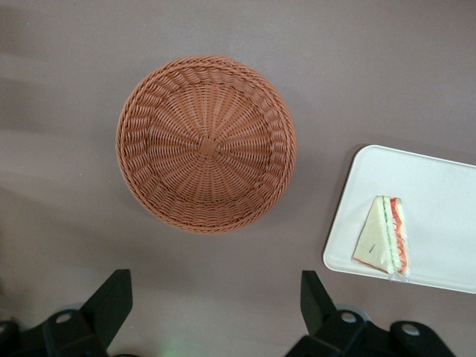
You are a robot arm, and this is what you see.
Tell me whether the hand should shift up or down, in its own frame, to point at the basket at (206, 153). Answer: up
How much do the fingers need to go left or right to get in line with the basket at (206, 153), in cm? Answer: left by 4.5
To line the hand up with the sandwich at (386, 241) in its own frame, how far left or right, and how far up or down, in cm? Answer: right by 27.2, down by 10.7
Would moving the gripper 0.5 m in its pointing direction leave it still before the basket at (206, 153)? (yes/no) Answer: No
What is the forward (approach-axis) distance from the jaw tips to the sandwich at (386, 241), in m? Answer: 0.327
